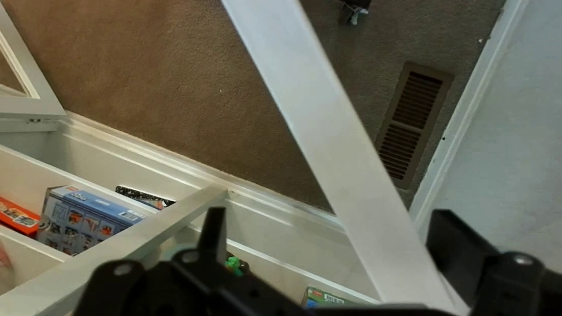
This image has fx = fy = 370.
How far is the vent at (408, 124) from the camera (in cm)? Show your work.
True span ≈ 13.5 cm
Edges: (386, 115), (430, 133)
Apparent span = sqrt((430 - 386)^2 + (133 - 115)^2) = 48 px
Depth = focal length * true span / apparent span = 370 * 13.5 / 48 = 104.1 cm
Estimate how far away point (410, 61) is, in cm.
103.9
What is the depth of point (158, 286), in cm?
11.2
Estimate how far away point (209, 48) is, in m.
1.118
